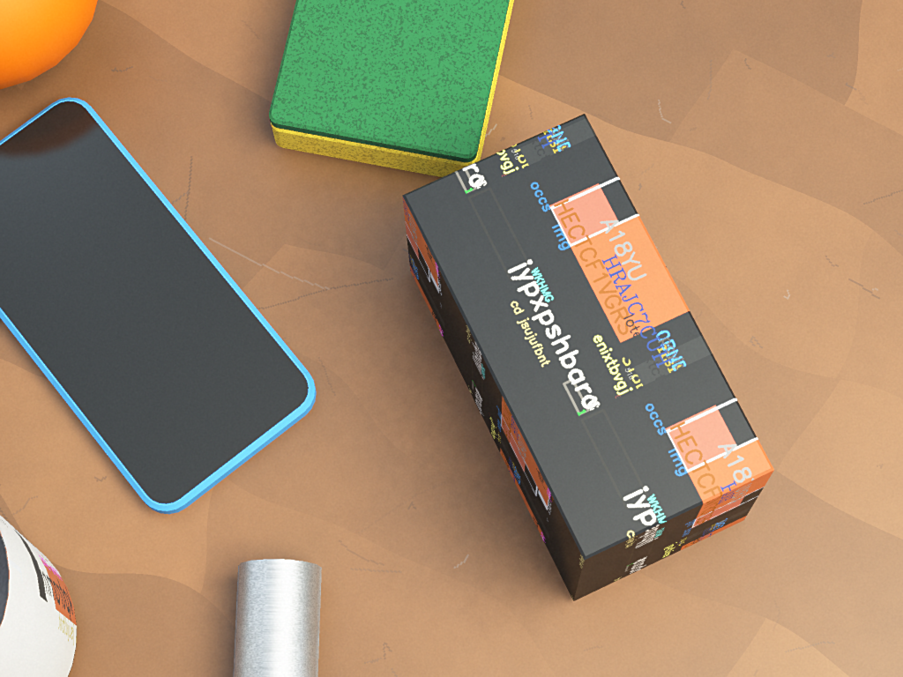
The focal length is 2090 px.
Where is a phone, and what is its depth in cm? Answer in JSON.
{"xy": [135, 313], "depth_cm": 70.5}
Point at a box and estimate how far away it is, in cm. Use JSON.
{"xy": [582, 356], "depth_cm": 62.8}
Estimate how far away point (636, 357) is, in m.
0.628
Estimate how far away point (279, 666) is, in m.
0.653
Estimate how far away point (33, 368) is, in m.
0.709
